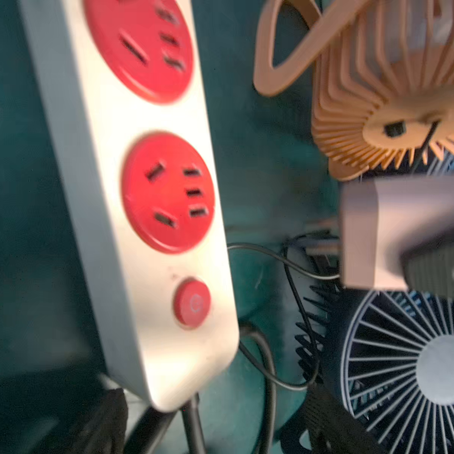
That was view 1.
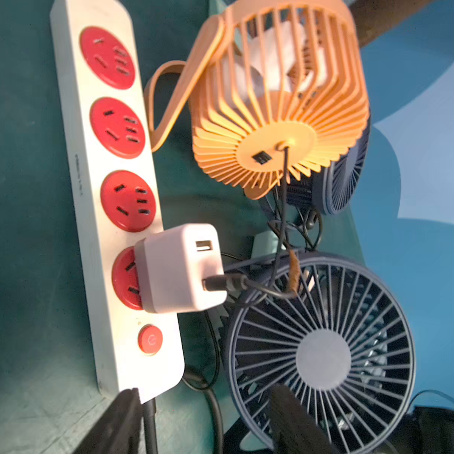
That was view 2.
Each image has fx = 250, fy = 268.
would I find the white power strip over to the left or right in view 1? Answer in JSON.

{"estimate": "left"}

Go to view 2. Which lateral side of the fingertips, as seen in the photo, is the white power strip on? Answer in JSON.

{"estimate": "left"}

